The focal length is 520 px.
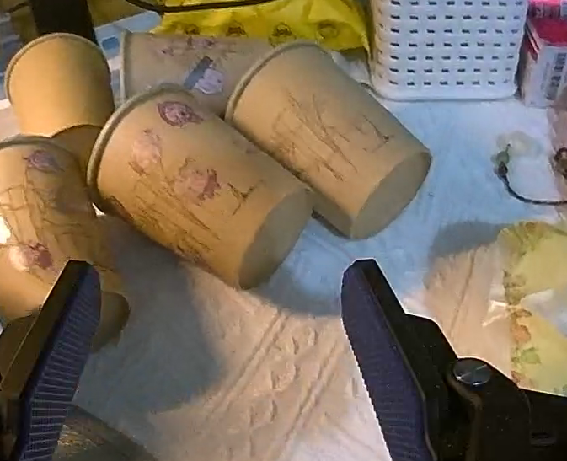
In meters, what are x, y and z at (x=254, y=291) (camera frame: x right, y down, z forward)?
(-0.013, 0.028, 0.237)

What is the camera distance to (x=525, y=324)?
16.1 cm

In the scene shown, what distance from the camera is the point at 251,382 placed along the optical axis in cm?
20.8

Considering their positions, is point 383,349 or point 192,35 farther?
point 192,35

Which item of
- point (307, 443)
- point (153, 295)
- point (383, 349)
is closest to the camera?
point (383, 349)

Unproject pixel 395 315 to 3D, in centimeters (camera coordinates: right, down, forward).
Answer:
(2.1, 1.7, 9.8)

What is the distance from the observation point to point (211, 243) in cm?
20.9

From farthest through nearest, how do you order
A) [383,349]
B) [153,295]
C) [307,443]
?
[153,295], [307,443], [383,349]

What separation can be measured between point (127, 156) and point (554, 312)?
0.18 m

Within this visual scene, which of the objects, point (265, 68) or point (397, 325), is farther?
point (265, 68)

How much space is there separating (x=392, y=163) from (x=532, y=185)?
10.4cm

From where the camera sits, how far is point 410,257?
244mm

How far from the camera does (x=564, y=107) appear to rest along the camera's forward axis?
0.30 meters

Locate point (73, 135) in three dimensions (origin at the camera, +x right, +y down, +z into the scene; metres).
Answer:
(-0.105, -0.046, 0.243)

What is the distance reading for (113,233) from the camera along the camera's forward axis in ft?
0.84

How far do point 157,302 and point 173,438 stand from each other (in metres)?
0.07

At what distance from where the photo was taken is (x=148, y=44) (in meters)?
0.26

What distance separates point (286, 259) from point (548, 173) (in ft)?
0.52

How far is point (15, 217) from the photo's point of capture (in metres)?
0.19

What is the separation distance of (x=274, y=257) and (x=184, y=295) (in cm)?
4.5

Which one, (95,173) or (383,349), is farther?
(95,173)

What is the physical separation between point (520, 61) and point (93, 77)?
272 millimetres

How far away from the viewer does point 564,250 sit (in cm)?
17.8
